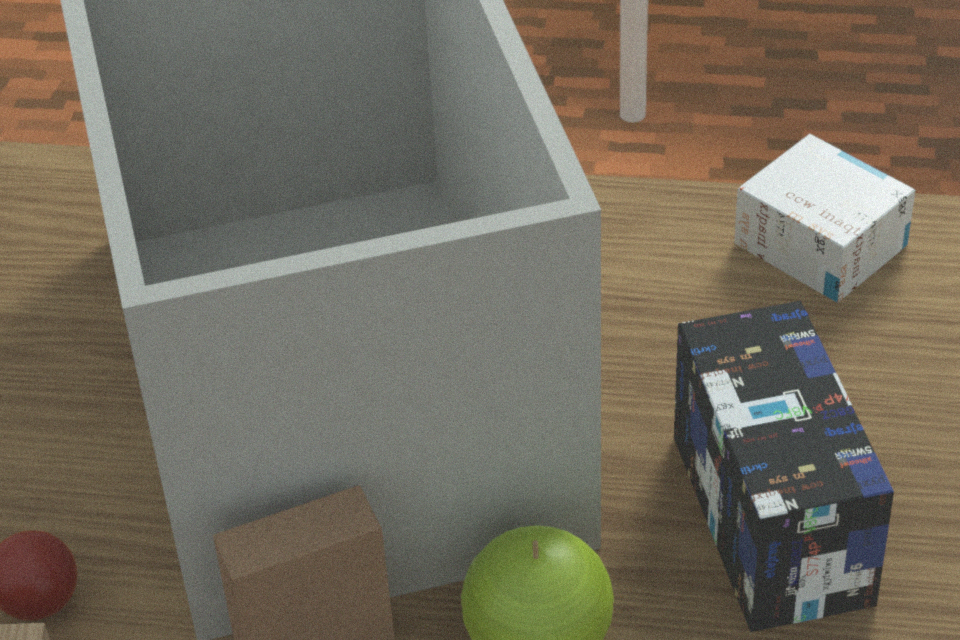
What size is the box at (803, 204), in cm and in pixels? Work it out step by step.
Real size: about 8.9 cm
Edges: (754, 176), (893, 256)
Size in the image = sqrt((893 - 754)^2 + (256 - 176)^2) = 160 px
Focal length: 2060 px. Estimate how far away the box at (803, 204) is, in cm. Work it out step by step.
Depth = focal length * real size / size in the image = 2060 * 8.9 / 160 = 114.6 cm
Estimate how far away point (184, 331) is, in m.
0.841
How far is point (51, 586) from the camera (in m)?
0.967
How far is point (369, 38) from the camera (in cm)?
112.6
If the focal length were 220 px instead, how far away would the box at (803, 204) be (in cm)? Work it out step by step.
Depth = focal length * real size / size in the image = 220 * 8.9 / 160 = 12.2 cm
